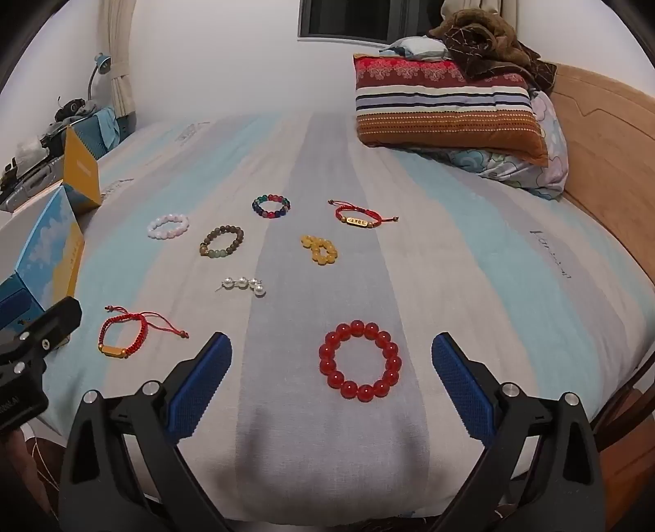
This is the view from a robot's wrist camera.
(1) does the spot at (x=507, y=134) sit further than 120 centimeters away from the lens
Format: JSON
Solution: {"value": false}
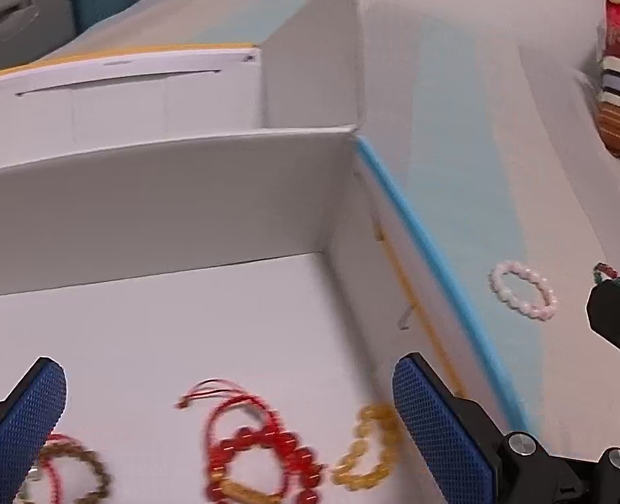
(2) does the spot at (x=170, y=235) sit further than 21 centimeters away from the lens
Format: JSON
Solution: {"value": true}
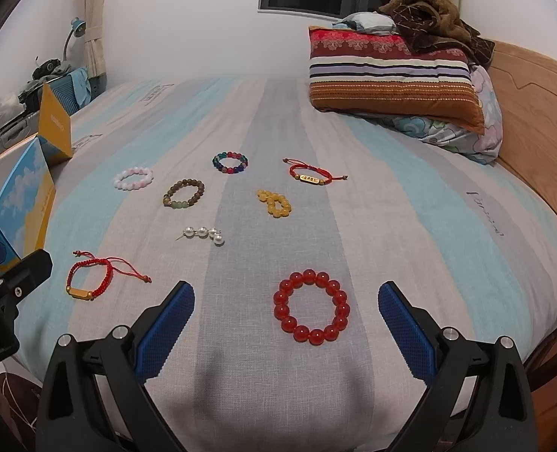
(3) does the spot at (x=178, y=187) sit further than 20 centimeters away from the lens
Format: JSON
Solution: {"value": true}
